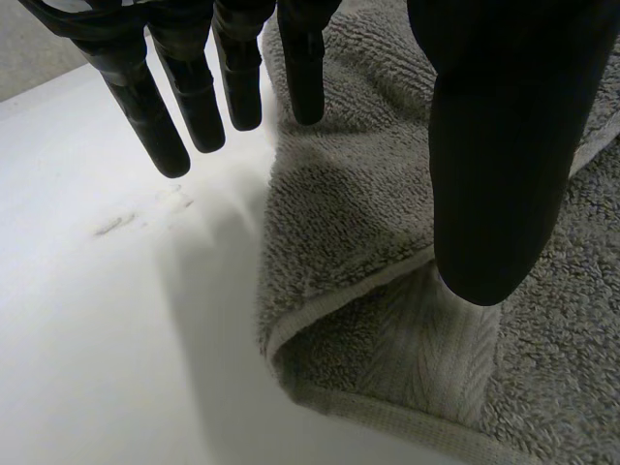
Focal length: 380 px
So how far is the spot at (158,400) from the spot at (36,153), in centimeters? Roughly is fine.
35 centimeters

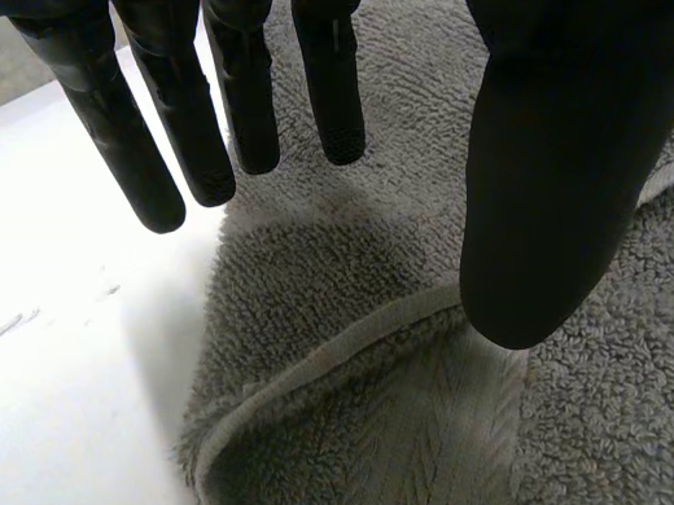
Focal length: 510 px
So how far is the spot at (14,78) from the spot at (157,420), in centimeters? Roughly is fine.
68 centimeters

